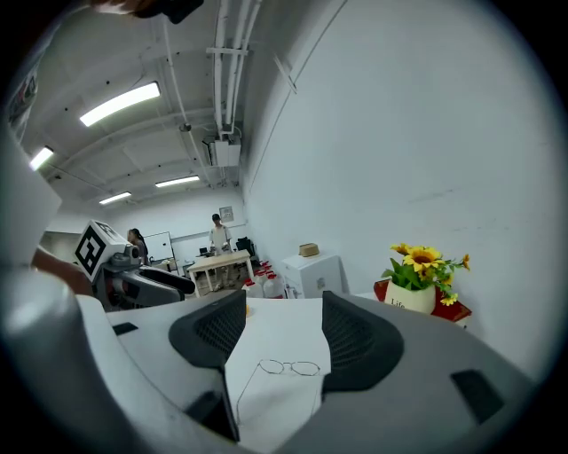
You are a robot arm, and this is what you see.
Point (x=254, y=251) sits 14.8 ft from the camera.
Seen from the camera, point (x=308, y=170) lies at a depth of 3.1 ft.
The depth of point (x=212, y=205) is 15.7 ft.
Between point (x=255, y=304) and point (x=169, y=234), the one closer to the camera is point (x=255, y=304).
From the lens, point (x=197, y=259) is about 14.4 ft away.
